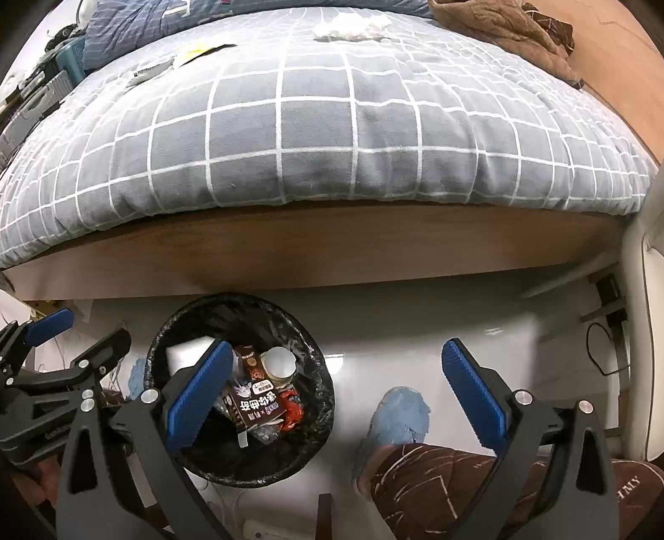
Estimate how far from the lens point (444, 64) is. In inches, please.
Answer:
It's roughly 7.8 in from the lens.
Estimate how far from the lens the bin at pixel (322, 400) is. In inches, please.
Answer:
It's roughly 11.3 in from the lens.
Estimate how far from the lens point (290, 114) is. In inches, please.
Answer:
It's roughly 5.6 in from the lens.
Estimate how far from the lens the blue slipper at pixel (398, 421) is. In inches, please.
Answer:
It's roughly 17.8 in from the lens.
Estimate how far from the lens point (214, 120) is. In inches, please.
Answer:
It's roughly 5.5 in from the lens.
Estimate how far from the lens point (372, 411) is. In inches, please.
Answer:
It's roughly 20.0 in from the lens.
